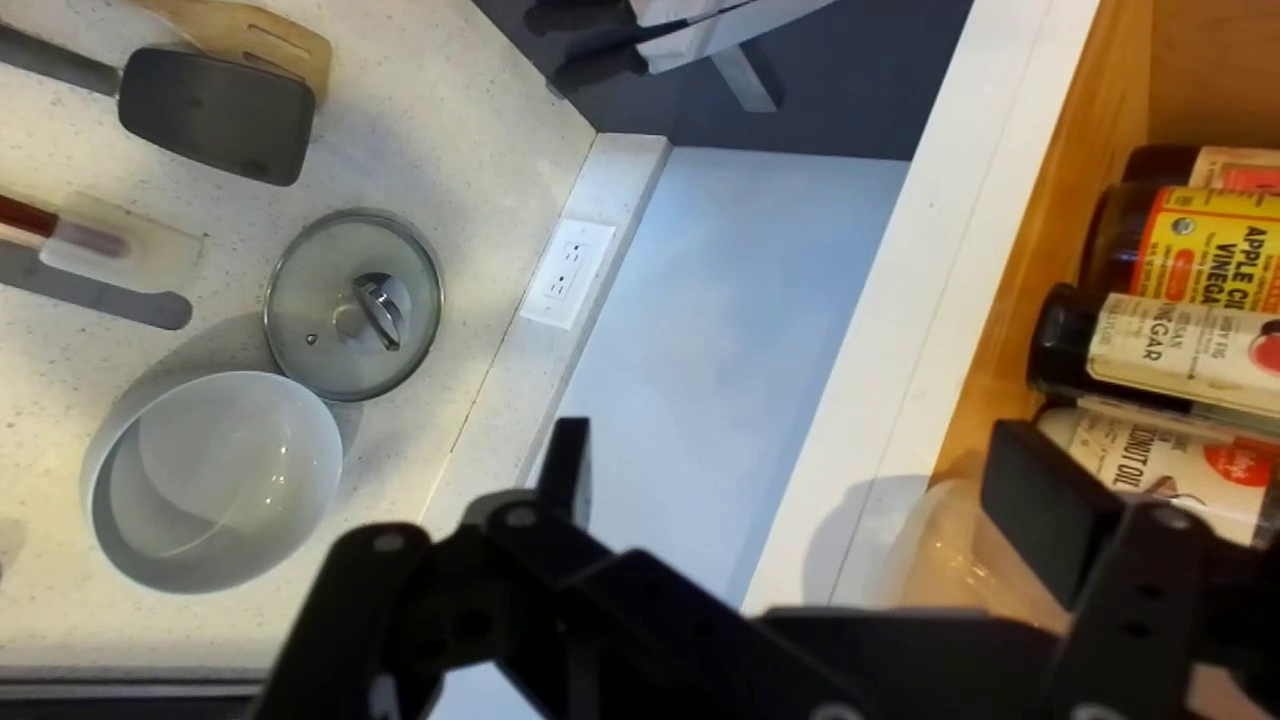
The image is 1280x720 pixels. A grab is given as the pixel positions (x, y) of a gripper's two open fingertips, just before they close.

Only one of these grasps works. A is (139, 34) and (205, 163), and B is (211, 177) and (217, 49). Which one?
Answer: B

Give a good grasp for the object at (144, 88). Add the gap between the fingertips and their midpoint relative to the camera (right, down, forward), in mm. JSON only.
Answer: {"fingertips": [[251, 61], [257, 188]], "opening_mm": 90, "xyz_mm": [-289, -175, 542]}

